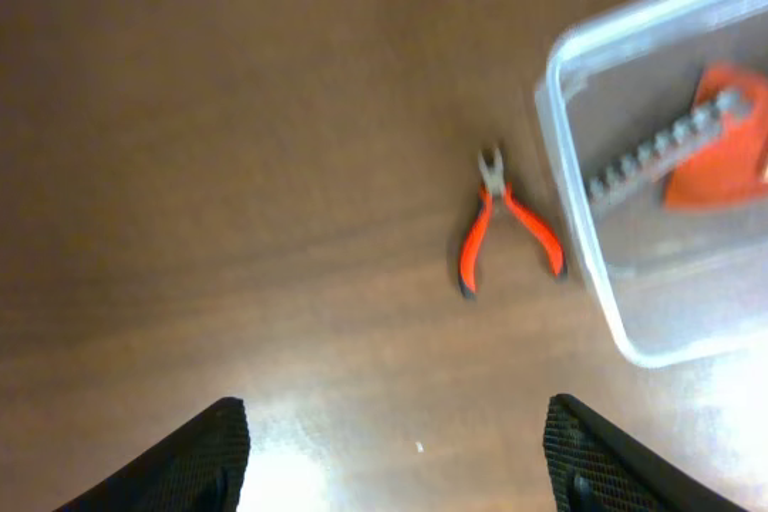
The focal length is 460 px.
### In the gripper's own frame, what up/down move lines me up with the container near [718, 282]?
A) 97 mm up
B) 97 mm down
B) 97 mm down

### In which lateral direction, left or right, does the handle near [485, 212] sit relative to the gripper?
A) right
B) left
A) right

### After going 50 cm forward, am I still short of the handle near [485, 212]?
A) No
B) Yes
A) No

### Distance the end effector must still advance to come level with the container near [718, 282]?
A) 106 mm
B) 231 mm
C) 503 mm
B) 231 mm

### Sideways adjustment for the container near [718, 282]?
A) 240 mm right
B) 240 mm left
A) 240 mm right

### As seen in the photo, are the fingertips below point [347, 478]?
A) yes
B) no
B) no

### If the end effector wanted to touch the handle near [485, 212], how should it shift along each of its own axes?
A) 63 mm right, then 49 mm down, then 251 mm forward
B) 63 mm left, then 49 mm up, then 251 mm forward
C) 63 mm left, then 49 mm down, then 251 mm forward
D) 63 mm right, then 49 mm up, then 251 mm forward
A) 63 mm right, then 49 mm down, then 251 mm forward

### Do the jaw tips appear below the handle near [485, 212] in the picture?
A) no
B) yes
B) yes

